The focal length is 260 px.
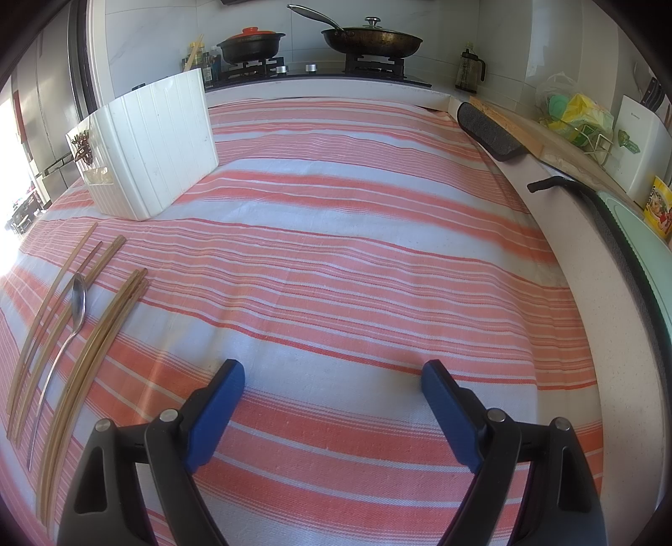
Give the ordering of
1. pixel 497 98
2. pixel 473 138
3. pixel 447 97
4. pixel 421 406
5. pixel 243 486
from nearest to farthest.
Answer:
pixel 243 486 → pixel 421 406 → pixel 473 138 → pixel 447 97 → pixel 497 98

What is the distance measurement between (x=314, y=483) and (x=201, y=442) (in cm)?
5.0

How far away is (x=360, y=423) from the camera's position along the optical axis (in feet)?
0.325

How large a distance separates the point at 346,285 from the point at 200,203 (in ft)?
0.520

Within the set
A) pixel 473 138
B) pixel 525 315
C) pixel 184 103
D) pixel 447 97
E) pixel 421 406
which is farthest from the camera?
pixel 447 97

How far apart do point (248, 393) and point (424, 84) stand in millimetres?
742

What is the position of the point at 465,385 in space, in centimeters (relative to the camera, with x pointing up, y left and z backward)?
(-4.6, -6.4, -10.6)

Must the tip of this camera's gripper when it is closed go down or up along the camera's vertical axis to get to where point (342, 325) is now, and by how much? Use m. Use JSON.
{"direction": "up", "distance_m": 0.019}

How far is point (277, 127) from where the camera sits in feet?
1.071

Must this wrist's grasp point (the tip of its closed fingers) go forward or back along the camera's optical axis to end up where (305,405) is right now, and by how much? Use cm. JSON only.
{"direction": "back", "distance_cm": 2.5}

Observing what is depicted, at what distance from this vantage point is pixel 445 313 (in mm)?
131

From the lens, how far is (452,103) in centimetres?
40.1

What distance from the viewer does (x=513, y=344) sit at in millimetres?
117

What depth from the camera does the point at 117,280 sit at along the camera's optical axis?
0.489ft

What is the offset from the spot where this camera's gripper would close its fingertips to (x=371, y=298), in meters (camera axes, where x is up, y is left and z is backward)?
(0.032, -0.020, -0.009)

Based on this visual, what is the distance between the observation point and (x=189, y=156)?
0.670ft

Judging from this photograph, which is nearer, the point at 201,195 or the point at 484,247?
the point at 484,247

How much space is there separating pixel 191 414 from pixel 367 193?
0.640 feet

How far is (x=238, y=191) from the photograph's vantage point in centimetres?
20.8

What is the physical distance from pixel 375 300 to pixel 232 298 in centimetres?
8.0

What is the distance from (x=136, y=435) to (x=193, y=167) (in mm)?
251

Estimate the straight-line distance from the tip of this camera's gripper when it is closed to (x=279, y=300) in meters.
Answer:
0.043

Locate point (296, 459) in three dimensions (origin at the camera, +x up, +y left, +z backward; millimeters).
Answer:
(-70, 14, -89)

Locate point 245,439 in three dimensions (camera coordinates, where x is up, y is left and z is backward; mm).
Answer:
(-64, 37, -93)

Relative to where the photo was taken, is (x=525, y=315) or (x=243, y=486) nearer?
(x=243, y=486)

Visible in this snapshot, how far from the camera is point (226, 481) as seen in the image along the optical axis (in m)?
0.080

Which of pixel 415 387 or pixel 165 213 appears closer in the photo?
pixel 415 387
